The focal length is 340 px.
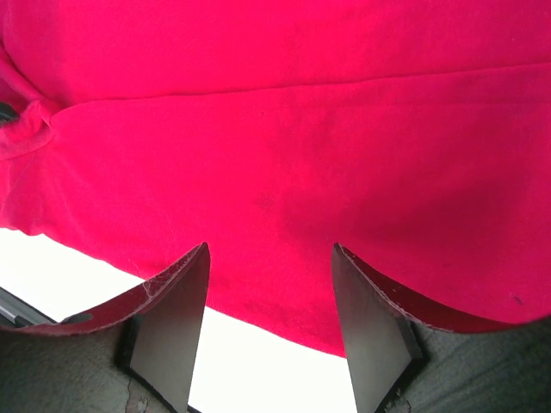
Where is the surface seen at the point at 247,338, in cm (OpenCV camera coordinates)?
(-1.7, 8.2, 21.1)

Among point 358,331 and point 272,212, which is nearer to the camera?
point 358,331

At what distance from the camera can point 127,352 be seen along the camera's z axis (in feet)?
0.219

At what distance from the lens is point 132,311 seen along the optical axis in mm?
80

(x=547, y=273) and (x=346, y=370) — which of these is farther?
(x=346, y=370)

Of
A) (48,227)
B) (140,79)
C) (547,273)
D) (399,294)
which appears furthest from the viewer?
(48,227)

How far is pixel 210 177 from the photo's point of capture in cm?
19.9

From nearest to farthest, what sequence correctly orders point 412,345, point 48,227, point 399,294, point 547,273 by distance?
point 412,345, point 399,294, point 547,273, point 48,227

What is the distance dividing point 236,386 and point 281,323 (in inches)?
2.76

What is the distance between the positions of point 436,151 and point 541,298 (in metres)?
0.067

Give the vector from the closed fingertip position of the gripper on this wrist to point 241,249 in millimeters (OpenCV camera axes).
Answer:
(-17, 4, 48)

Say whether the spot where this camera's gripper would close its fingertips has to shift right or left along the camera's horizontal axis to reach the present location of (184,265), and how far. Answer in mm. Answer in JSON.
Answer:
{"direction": "left", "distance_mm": 29}

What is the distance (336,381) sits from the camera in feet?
0.598

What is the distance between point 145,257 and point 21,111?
172 mm

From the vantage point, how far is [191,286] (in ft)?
0.382

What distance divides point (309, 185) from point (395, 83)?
0.194ft

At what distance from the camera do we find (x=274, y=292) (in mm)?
190

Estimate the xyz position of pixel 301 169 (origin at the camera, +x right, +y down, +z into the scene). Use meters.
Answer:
(0.014, -0.019, 0.167)

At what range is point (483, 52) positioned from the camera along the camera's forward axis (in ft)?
0.393

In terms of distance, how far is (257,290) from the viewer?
19.6cm

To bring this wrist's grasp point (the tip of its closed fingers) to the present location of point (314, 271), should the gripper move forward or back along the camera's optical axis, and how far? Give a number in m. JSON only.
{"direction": "forward", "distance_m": 0.025}

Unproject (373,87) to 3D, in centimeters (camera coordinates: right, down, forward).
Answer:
(4.2, -5.1, 14.1)

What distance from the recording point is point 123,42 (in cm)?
21.5

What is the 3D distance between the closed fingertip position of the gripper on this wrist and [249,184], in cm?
5.1

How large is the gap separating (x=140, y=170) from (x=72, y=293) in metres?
0.175

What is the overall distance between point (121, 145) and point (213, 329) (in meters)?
0.141

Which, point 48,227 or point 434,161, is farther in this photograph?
point 48,227
